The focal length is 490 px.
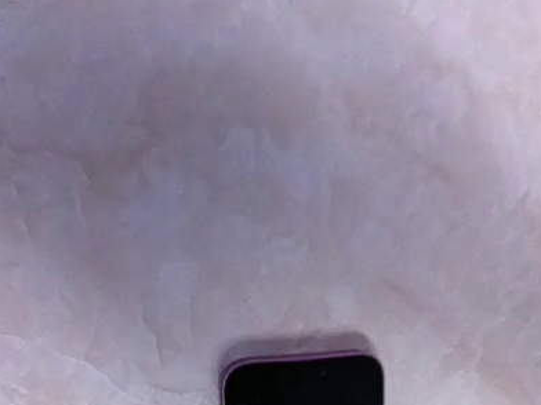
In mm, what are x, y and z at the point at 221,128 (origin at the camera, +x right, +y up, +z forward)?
(-21, 32, 208)

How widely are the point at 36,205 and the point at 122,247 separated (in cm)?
4.0

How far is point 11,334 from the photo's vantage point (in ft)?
0.568

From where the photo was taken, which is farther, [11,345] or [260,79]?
[260,79]

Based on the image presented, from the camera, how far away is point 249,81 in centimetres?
21.5

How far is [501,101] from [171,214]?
0.628 feet

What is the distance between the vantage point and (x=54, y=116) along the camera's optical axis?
0.625 feet

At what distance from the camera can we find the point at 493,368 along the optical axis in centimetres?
22.7

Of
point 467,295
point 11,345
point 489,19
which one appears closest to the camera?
point 11,345

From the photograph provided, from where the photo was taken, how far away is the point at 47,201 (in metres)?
0.185

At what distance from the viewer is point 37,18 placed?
194mm

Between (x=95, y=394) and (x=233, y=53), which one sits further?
(x=233, y=53)

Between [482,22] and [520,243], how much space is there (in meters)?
0.133

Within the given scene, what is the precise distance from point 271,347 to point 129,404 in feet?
0.211

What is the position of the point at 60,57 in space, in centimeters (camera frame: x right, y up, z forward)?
(-9.3, 6.4, 19.4)

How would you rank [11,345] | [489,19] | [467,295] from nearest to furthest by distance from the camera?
1. [11,345]
2. [467,295]
3. [489,19]

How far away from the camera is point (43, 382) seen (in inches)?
6.82

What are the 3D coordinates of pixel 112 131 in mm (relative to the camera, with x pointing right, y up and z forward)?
(-66, 30, 196)

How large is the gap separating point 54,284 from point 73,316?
1.5 cm

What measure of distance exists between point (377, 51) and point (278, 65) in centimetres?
5.4

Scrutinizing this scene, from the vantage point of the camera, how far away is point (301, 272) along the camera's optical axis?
0.682ft

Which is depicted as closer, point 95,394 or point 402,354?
point 95,394

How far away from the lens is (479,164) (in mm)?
242
